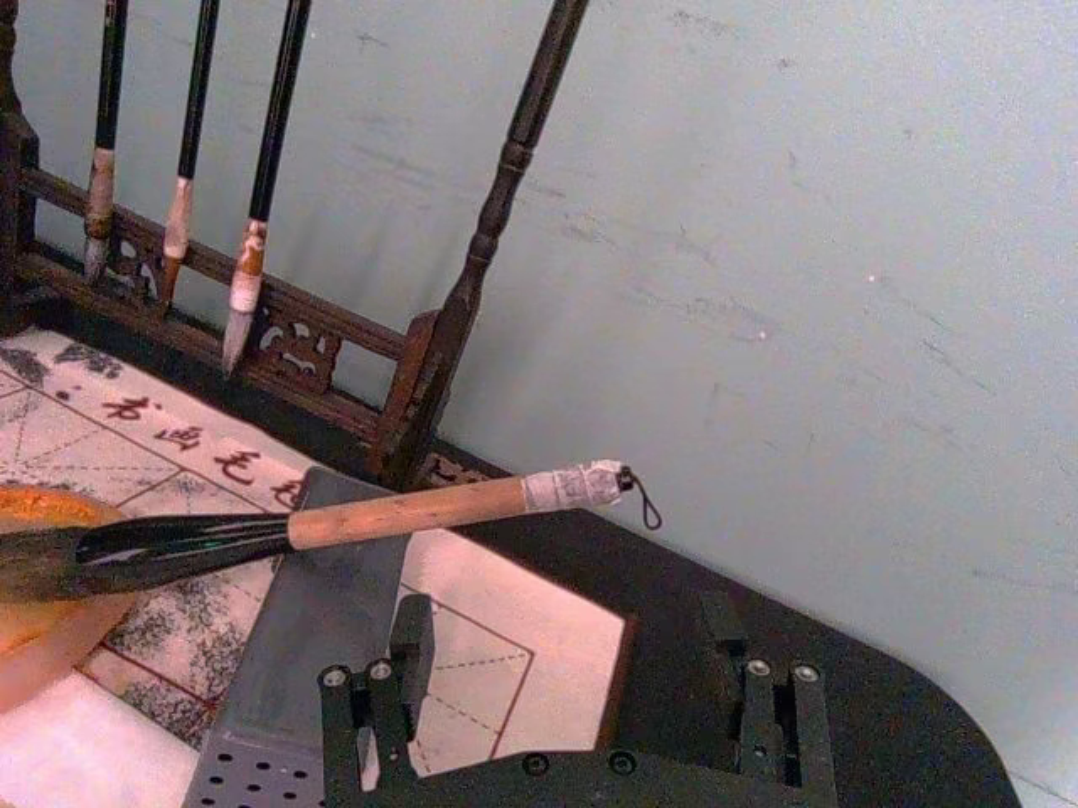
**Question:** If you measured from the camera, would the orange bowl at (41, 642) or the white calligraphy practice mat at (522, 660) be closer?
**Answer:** The orange bowl

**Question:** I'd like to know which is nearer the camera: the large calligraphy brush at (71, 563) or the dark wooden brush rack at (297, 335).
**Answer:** The large calligraphy brush

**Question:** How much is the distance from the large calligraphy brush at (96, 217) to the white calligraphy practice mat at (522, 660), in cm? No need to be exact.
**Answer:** Approx. 29 cm

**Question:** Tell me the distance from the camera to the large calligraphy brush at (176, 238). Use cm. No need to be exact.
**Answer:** Approx. 31 cm

